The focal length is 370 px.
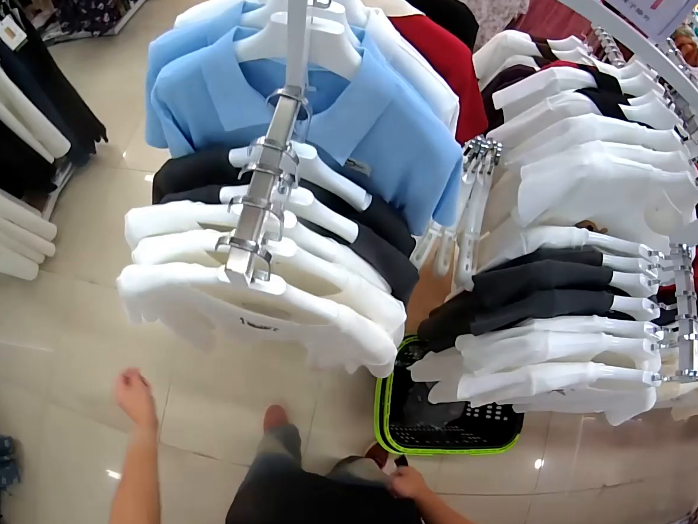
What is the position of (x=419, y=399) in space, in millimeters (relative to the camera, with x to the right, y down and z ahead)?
(298, 545, 1406)

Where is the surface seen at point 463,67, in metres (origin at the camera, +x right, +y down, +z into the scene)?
(0.174, -0.280, 0.464)

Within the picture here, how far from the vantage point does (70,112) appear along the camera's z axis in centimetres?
125.9

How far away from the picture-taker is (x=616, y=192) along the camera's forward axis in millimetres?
465

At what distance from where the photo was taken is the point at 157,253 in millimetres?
444

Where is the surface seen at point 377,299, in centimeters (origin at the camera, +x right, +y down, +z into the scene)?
(3.6, 4.8, 46.8)

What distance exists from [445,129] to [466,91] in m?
0.17

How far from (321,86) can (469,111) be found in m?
0.27

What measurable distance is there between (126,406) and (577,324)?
76.1 centimetres

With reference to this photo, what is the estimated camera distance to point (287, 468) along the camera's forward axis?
2.152 feet

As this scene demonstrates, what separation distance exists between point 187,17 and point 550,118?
0.60 m

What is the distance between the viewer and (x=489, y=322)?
0.60 meters

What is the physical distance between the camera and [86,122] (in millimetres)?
1392

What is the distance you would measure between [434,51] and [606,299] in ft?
1.53

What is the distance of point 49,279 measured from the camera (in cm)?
135.3

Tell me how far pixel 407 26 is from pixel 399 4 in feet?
0.11

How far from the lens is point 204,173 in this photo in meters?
0.47

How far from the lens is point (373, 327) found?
45.9cm
